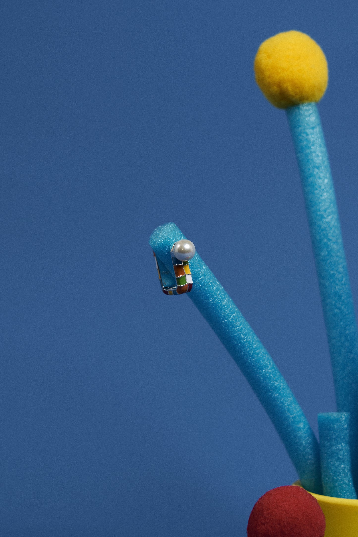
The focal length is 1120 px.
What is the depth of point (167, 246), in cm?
42.5
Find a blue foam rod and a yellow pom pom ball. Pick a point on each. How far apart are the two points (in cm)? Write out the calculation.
Blue foam rod: at (248, 361), depth ≈ 44.8 cm
Yellow pom pom ball: at (291, 69), depth ≈ 43.9 cm
Gap across the image ≈ 11.7 cm
Depth gap = 44.8 - 43.9 = 0.9 cm
Total distance = sqrt(gap across the image^2 + depth gap^2) = sqrt(11.7^2 + 0.9^2) = 11.7 cm
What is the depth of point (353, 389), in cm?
45.5
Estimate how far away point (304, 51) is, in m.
0.441
